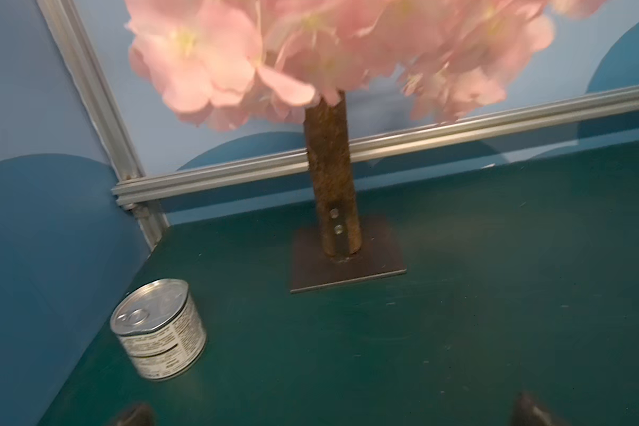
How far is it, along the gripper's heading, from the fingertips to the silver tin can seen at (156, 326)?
Approximately 17.9 centimeters
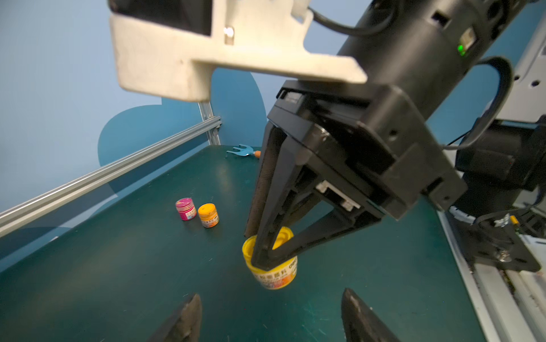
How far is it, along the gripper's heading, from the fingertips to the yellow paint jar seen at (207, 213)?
Approximately 23.1 centimeters
